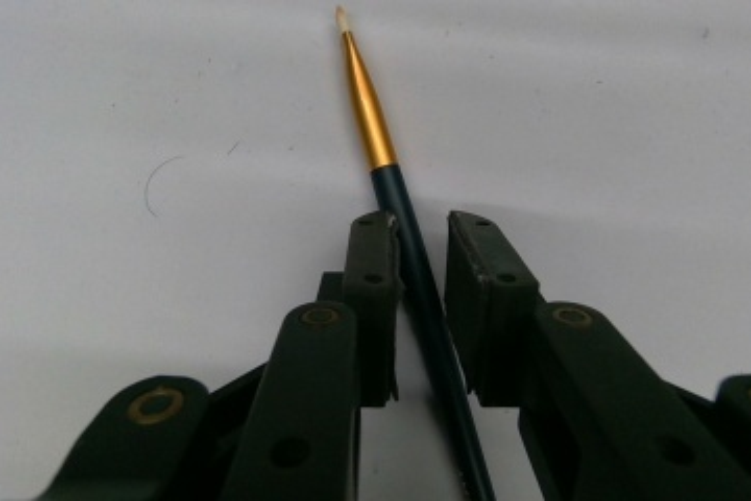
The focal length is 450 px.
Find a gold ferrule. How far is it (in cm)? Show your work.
Position in the image: (364, 97)
Edges: (346, 32), (384, 166)
Apparent size = √((384 − 346)² + (166 − 32)²) = 139 px
True size ≈ 3.7 cm
Depth = focal length × true size ÷ apparent size = 450 × 3.7 ÷ 139 = 12.0 cm
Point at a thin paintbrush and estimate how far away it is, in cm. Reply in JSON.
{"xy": [422, 295], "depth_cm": 9.8}
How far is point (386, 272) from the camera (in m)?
0.078
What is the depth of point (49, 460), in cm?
10.7
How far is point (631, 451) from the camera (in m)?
0.049
